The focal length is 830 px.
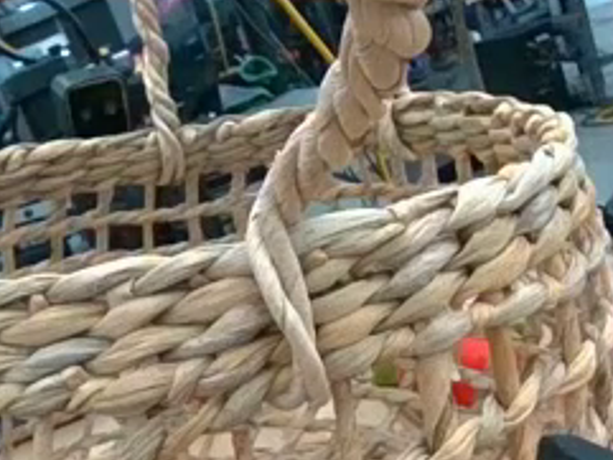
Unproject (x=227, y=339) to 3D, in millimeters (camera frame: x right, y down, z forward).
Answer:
(-15, 20, 148)

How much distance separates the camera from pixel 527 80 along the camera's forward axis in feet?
17.088

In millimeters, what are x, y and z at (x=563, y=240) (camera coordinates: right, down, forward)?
(52, 3, 179)

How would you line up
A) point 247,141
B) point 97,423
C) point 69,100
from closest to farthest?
point 97,423
point 247,141
point 69,100

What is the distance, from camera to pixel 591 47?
501.5 centimetres

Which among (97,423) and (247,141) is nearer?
(97,423)

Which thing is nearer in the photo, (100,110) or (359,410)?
(359,410)

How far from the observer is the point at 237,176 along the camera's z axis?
0.404 meters

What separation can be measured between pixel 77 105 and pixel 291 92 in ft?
2.979

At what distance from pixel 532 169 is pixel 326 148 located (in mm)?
53

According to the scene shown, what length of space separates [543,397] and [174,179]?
263mm

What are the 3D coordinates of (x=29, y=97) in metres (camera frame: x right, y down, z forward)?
(-0.225, -0.107, 0.654)

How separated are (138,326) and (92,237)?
0.862 feet

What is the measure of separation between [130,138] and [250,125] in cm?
5.8

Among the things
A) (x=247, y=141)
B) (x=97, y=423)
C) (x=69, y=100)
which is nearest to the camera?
(x=97, y=423)

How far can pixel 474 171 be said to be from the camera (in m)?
0.341

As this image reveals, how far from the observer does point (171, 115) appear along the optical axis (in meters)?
0.396

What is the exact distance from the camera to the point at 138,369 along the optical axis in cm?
14.8

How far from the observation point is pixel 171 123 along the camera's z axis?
0.397m

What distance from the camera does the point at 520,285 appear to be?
169 millimetres

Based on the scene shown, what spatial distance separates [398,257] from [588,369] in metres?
0.053

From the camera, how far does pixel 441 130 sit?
1.135ft
